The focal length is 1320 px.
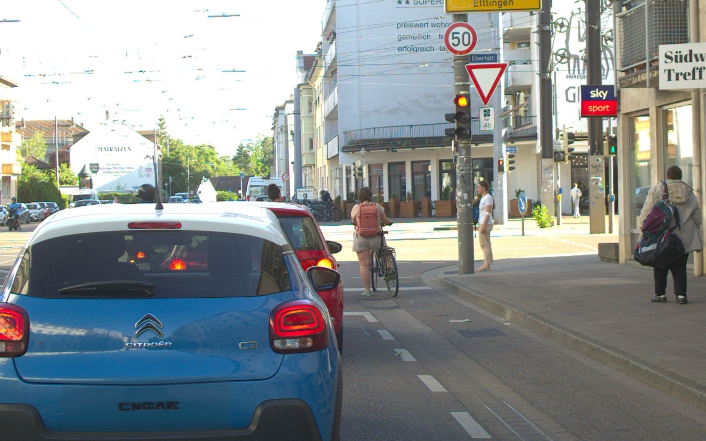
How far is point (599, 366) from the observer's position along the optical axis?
458 inches

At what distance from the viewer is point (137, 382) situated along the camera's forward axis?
5544 millimetres

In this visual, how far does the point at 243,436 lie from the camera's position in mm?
5561

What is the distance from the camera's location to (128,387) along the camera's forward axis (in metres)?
5.53

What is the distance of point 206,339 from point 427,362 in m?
6.90

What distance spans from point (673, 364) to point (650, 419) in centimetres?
185

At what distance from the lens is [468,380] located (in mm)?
11260

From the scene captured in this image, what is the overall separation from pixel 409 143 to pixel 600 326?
54847 millimetres

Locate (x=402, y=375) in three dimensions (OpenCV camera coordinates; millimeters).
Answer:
(425, 1322, 11394)

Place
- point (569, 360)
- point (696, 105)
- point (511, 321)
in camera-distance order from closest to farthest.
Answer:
point (569, 360) → point (511, 321) → point (696, 105)

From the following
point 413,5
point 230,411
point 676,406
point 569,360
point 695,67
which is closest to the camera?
point 230,411

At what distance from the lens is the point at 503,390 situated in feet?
34.9

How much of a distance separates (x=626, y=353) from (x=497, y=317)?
5.08m

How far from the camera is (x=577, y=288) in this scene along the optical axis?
18520 millimetres

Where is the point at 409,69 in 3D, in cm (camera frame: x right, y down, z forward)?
(314, -839, 7396)

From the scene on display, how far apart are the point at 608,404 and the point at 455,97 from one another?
214 feet

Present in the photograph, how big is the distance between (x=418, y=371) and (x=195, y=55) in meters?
28.5

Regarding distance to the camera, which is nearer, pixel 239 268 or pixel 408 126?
pixel 239 268

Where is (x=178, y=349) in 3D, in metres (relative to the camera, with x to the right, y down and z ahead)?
(-0.73, 0.54, 5.57)

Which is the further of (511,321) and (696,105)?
(696,105)

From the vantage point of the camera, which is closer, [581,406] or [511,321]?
[581,406]

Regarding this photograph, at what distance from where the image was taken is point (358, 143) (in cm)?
7403

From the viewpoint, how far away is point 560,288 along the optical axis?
18619 mm
